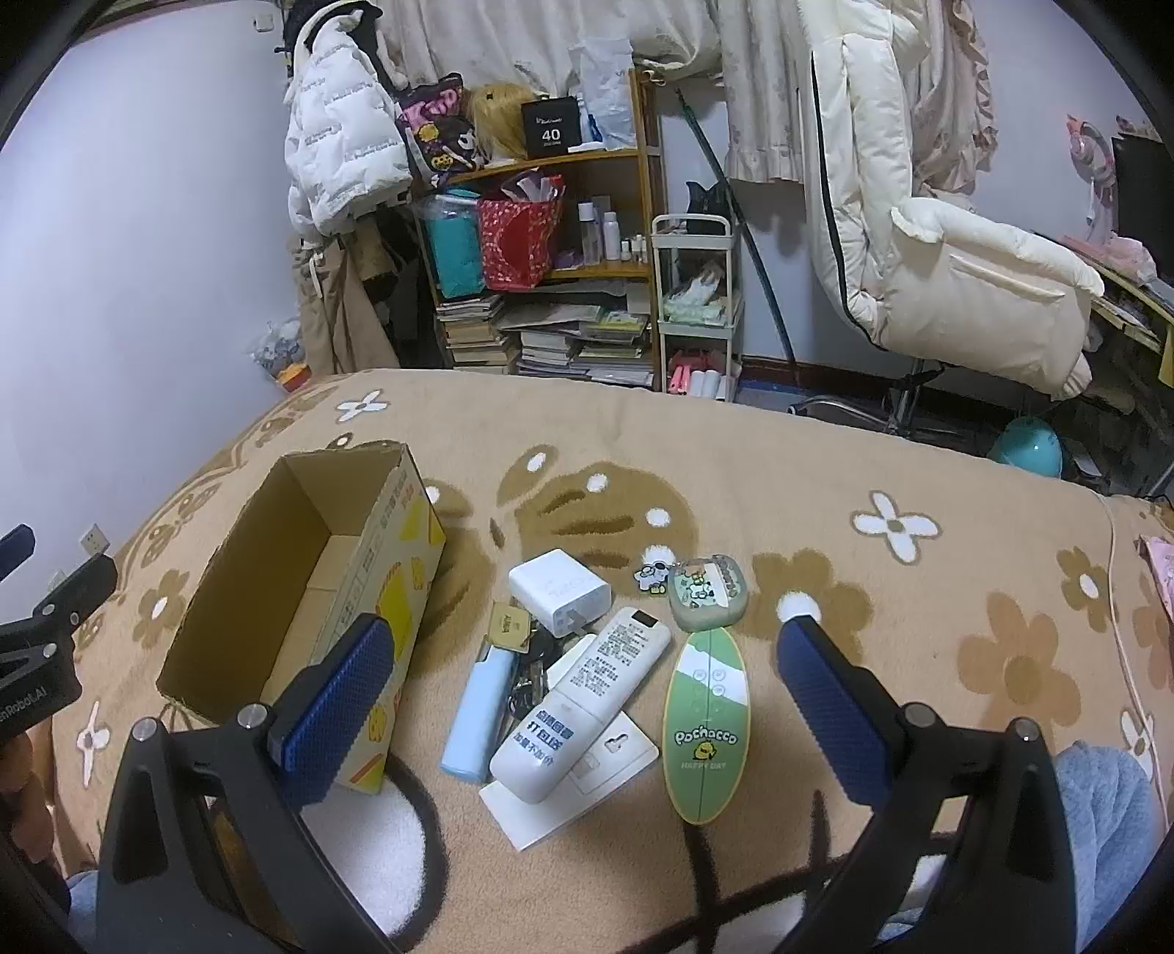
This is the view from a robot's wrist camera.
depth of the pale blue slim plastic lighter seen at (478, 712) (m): 0.256
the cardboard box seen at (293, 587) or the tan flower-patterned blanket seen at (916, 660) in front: tan flower-patterned blanket
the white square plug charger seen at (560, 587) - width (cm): 6.8
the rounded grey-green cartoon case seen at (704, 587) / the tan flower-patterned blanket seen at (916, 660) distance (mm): 179
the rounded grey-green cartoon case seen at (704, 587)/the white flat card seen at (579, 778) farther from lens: rounded grey-green cartoon case
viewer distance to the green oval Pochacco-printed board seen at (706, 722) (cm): 24.6
